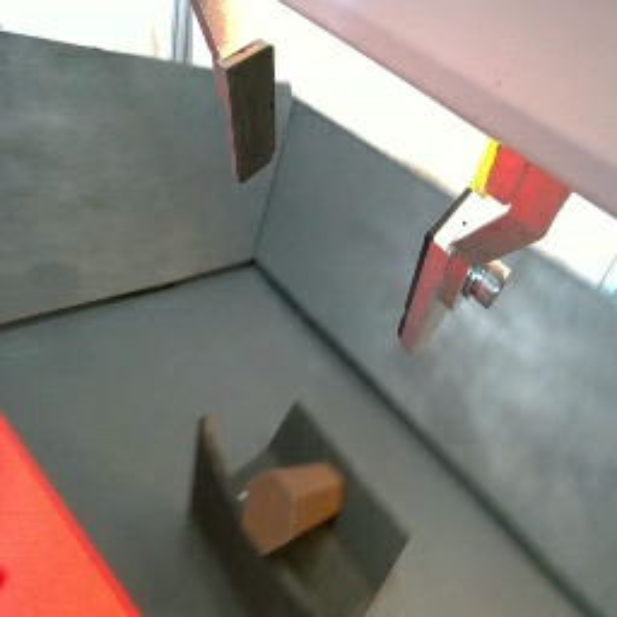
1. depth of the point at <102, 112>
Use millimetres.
408 millimetres from the camera.
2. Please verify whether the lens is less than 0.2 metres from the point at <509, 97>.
yes
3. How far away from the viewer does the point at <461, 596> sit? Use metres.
Roughly 0.290 metres.
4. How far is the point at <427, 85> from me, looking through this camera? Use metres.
That's 0.073 metres.
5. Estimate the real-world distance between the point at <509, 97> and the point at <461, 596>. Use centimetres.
roughly 31.1 centimetres
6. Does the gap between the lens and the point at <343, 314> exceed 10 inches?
yes
